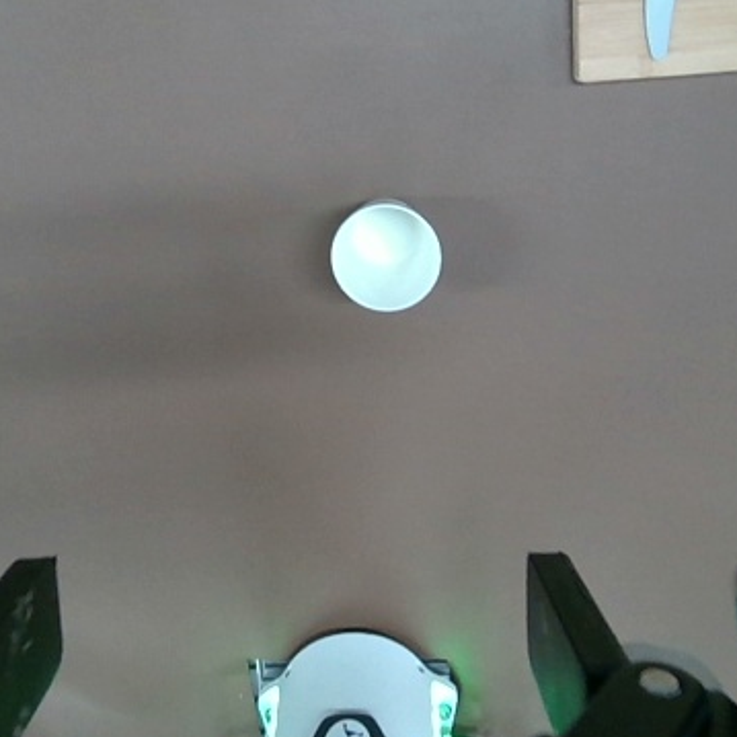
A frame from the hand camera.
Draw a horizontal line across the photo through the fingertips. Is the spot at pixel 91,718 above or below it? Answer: Below
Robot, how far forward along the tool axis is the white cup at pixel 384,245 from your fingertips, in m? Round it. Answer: 0.44 m
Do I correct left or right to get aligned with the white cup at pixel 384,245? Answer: Right
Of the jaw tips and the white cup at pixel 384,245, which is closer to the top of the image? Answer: The white cup at pixel 384,245
